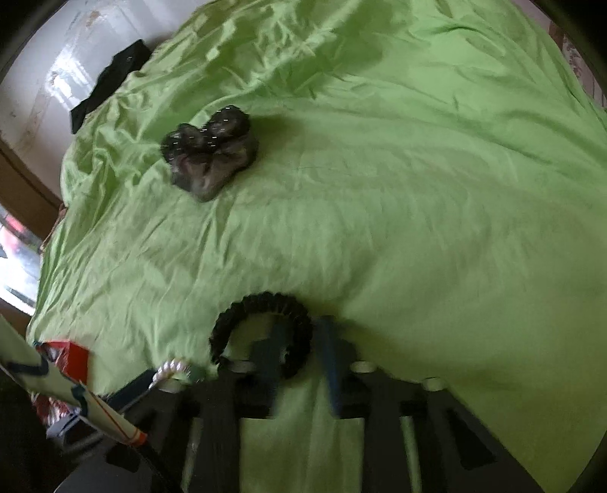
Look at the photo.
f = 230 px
- Would you say the surface at x=360, y=223 is behind the surface at x=195, y=277, depth-wise, from the camera's view?
1. Yes 2. No
- 2.
- Q: distance between the surface at x=305, y=357 and the surface at x=413, y=285?
1. 12 cm 2. 6 cm
- 2.
- Which is the closer of the two, the surface at x=202, y=261 or the surface at x=413, y=285?
1. the surface at x=202, y=261 2. the surface at x=413, y=285
- 2.
- I want to know how far the surface at x=287, y=122 is from the surface at x=202, y=261.
1. 27 cm 2. 15 cm
- 2.
- How far away from the viewer does the surface at x=305, y=357 sit?
1. 6 cm 2. 11 cm
- 2.
